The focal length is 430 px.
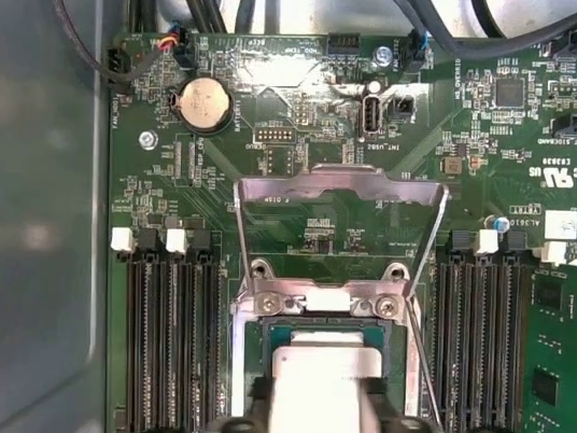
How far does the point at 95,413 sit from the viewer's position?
17.0 cm

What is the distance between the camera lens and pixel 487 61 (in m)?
0.172

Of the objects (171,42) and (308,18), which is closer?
(171,42)

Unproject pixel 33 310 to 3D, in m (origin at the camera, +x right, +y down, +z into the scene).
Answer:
(-0.079, 0.029, 0.132)

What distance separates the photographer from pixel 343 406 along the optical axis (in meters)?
0.160

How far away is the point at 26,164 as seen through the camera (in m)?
0.129

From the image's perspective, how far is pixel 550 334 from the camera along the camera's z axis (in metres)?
0.150

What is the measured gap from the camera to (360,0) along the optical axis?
188mm

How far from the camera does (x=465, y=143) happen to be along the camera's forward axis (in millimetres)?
172

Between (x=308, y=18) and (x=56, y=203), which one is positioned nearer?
(x=56, y=203)

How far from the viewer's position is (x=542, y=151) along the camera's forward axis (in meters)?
0.171

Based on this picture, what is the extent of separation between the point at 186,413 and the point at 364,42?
16.7 cm

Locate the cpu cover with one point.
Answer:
(342, 186)

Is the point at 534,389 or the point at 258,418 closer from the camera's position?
the point at 258,418

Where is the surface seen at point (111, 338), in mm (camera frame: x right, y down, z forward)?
(-73, 50, 174)

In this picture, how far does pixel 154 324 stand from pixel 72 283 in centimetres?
3.6

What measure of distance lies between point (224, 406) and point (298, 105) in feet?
0.415

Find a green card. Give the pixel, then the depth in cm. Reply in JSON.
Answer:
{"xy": [558, 363], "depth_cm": 14.6}

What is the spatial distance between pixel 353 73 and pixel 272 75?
0.033 m
